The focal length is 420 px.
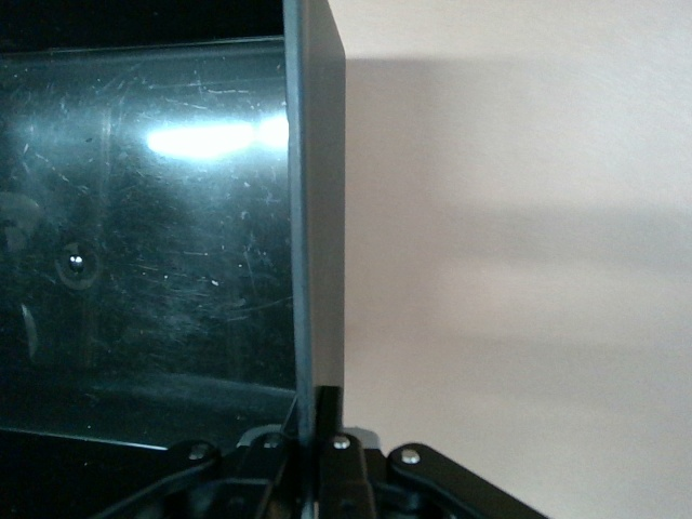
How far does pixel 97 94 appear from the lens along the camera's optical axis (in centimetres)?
21.3

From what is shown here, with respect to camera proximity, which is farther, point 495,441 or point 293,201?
point 495,441

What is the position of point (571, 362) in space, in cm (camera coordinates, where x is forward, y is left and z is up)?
(24.9, -13.4, -6.1)

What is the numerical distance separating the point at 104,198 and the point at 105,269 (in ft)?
0.13

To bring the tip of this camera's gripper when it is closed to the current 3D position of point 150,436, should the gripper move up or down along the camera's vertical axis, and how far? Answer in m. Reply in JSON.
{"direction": "down", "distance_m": 0.041}

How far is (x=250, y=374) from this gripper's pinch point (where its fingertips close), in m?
0.08

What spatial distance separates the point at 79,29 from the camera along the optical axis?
0.610ft

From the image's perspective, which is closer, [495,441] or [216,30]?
[216,30]

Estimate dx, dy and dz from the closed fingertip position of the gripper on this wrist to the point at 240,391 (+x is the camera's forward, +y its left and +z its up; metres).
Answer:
(0.074, 0.051, -0.015)

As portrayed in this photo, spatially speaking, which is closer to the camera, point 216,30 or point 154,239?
point 216,30

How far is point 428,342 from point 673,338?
138 millimetres

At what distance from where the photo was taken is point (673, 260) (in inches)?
8.91

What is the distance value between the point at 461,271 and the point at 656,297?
109 millimetres

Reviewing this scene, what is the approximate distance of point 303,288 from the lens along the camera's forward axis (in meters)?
0.11

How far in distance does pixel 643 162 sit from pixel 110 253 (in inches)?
11.47

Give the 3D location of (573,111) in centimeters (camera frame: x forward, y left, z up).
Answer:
(21.4, -11.6, 7.7)

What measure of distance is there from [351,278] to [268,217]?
6.7 centimetres

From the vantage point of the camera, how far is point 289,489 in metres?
0.11

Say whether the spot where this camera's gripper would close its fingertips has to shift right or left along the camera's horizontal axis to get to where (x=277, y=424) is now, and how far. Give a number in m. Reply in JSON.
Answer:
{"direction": "left", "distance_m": 0.030}

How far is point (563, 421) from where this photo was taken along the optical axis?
260mm

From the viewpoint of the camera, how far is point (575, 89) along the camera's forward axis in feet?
0.69

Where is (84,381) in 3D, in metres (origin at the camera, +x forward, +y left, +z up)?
(0.256, 0.163, -0.074)

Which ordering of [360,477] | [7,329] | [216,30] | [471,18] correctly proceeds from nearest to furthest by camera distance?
[360,477] → [216,30] → [471,18] → [7,329]

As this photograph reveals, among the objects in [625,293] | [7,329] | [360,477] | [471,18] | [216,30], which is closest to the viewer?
[360,477]

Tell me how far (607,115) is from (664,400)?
17.2cm

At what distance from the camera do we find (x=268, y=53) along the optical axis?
7.65 inches

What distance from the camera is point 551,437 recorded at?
0.26 metres
